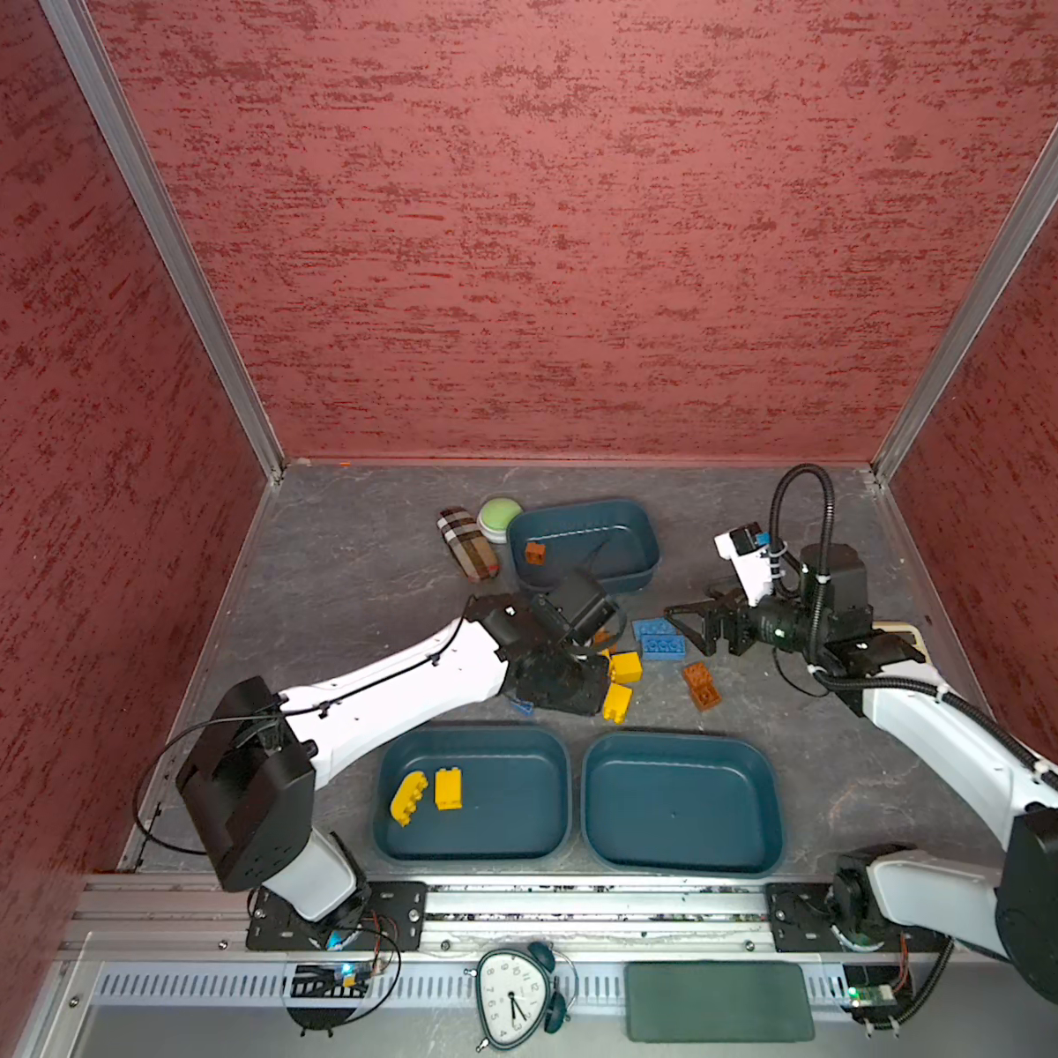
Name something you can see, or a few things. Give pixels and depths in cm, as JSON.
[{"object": "yellow brick", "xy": [405, 797], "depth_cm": 81.2}, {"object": "yellow brick", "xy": [450, 782], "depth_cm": 83.2}, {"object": "brown brick", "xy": [703, 682], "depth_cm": 94.2}, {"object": "green round ball", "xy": [493, 518], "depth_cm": 112.2}, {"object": "white analog clock", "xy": [512, 993], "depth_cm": 66.9}, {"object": "dark green pad", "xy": [666, 1002], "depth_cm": 68.0}]
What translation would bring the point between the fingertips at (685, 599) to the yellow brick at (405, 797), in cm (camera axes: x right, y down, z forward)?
-36.2, 25.0, -2.5
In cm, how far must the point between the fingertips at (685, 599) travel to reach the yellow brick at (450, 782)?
38.9
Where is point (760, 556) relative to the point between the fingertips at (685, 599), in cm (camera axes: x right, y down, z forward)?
6.8, -6.0, -9.2
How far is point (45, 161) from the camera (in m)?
0.715
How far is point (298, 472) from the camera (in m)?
1.246
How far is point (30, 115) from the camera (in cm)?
69.1
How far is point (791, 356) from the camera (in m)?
1.099
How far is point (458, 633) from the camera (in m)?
0.555
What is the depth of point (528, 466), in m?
1.264
